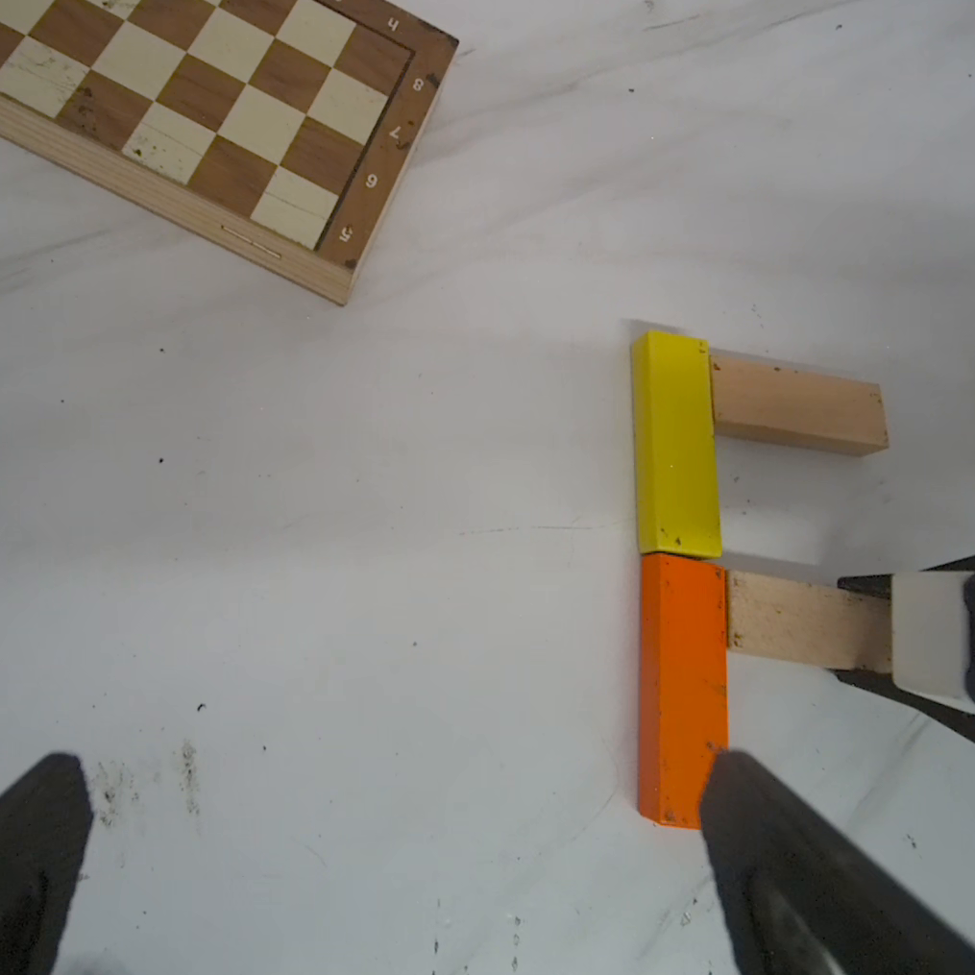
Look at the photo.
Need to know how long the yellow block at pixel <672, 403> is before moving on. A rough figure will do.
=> about 88 millimeters
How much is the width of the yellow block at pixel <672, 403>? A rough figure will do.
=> about 33 millimeters
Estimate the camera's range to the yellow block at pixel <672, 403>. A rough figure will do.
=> about 271 millimeters
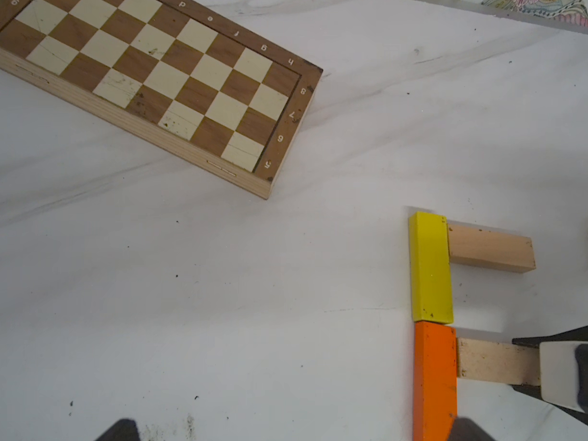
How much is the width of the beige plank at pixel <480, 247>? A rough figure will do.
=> about 32 millimeters
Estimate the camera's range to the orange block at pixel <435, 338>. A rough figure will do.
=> about 254 millimeters
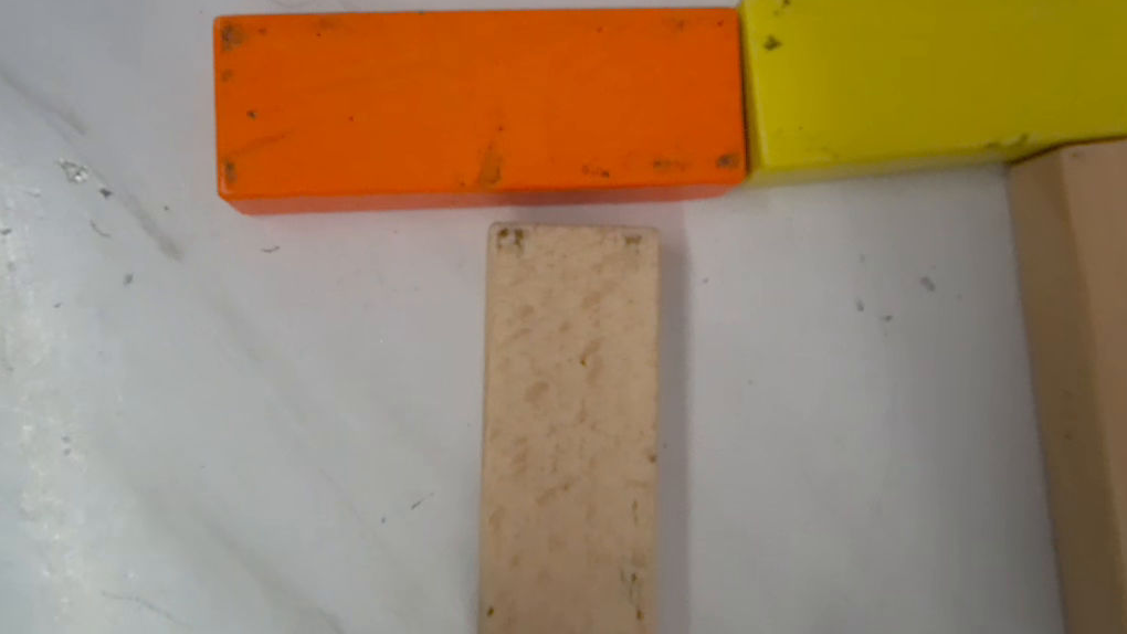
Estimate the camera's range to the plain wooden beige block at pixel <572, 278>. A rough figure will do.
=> about 125 millimeters
